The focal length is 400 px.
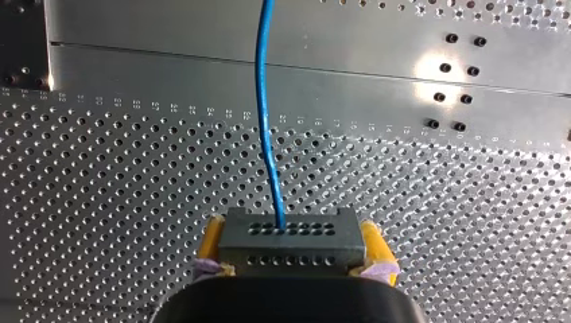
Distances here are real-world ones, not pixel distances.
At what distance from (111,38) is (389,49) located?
0.29 meters

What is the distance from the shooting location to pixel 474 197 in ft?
1.59

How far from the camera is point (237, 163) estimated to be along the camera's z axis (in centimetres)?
46.9

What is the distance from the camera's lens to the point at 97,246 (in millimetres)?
500

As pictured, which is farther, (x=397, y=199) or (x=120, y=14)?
(x=397, y=199)

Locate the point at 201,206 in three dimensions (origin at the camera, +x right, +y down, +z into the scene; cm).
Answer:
(-10.3, 4.1, 48.5)

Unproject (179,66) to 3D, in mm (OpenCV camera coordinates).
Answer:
(-115, -114, 434)

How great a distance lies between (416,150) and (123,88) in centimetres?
33.4

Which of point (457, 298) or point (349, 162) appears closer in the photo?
point (349, 162)

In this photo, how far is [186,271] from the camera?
1.685 ft

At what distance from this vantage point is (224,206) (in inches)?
19.10

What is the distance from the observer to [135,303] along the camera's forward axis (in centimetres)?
52.5

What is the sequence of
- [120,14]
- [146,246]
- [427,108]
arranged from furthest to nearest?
[146,246] > [427,108] > [120,14]

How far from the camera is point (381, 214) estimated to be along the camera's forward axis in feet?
1.61

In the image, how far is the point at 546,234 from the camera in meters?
0.50

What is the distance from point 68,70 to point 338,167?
12.33 inches

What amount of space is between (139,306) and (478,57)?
1.649ft
